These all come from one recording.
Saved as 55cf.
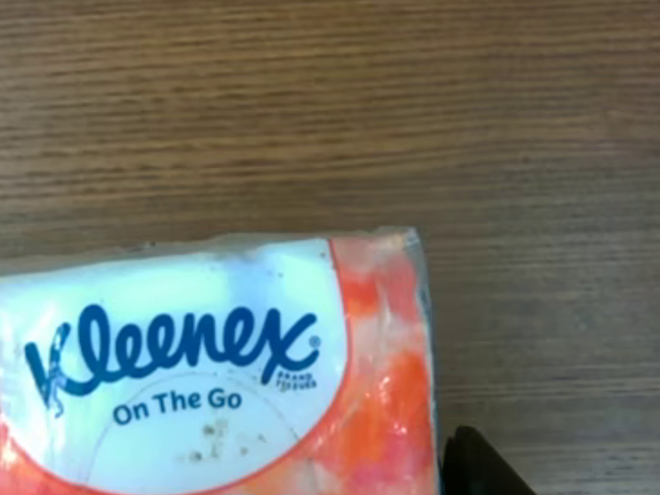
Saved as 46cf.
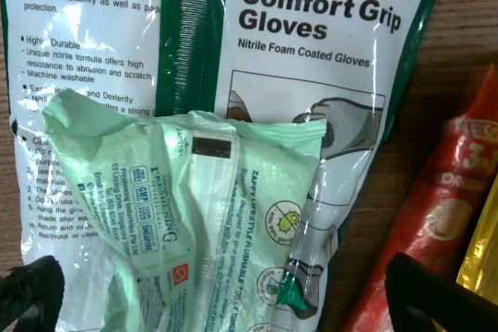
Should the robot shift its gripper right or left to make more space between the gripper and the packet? left
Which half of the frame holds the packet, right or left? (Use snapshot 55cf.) left
